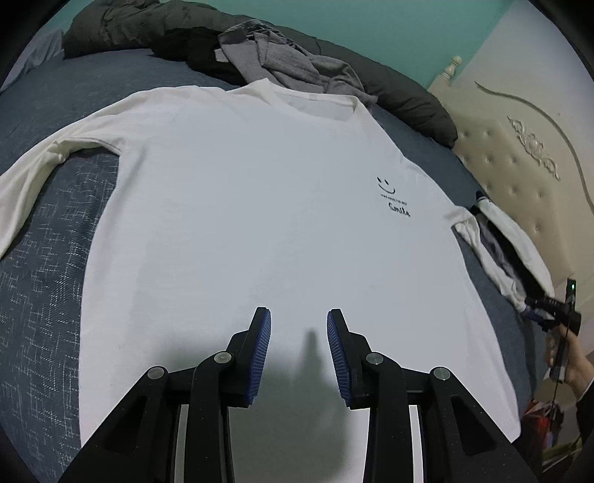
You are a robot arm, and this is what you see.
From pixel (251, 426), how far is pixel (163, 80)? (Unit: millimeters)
Approx. 501 millimeters

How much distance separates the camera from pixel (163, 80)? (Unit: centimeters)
Approx. 27.8 centimeters

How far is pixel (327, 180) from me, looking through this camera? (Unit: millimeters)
Approx. 263 millimeters

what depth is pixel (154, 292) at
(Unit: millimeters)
Approx. 124 millimeters

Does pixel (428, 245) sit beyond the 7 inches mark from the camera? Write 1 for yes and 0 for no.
1

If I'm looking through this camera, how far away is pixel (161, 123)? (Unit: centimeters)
Approx. 19.3 centimeters

